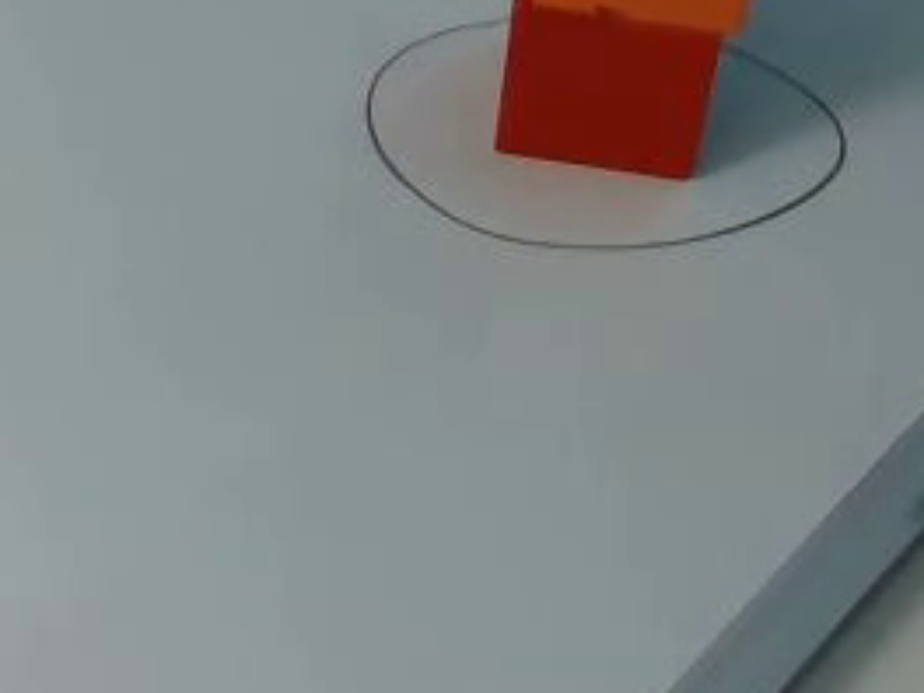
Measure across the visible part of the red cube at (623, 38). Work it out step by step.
Physical size ~ 4.9 cm
Edge pixels: (514, 18), (720, 56)
Size in the image = sqrt((720 - 514)**2 + (56 - 18)**2) = 209 px
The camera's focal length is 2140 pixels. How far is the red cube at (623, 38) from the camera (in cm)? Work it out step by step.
Depth = focal length * physical size / size in the image = 2140 * 4.9 / 209 = 50.2 cm
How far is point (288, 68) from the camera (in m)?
0.567
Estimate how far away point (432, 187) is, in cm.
53.5
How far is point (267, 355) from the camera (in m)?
0.502
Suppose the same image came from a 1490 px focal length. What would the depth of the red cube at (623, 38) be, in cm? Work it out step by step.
Depth = focal length * physical size / size in the image = 1490 * 4.9 / 209 = 34.9 cm
